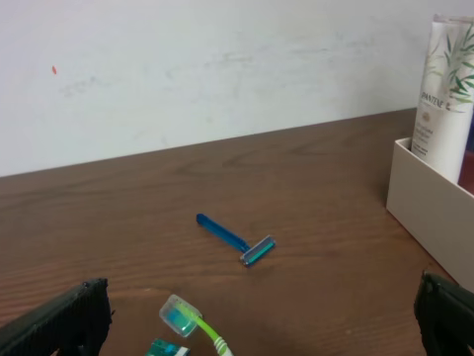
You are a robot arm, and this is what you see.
### If only the left half of the picture were kept, would the white shampoo tube be cropped out?
a: no
b: yes
b

### In the picture, is moving to the white shampoo tube from the centre a move away from or towards the left edge?
a: towards
b: away from
b

